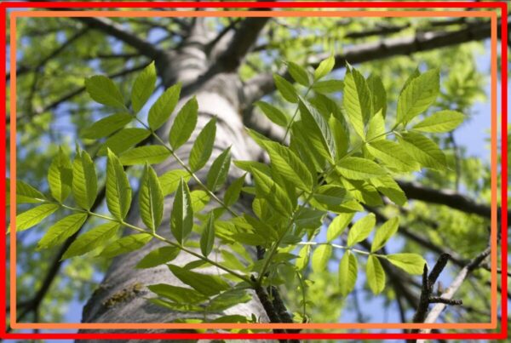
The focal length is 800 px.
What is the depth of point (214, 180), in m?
0.897
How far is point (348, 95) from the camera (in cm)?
79.6
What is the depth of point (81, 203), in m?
0.843
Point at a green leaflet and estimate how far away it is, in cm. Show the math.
Pixel: (357, 100)
Edge pixels: (353, 68), (362, 137)
Apparent size = sqrt((362 - 353)^2 + (137 - 68)^2) = 70 px
Physical size ≈ 7.0 cm
Distance from the camera = focal length * physical size / apparent size = 800 * 7.0 / 70 = 80.0 cm
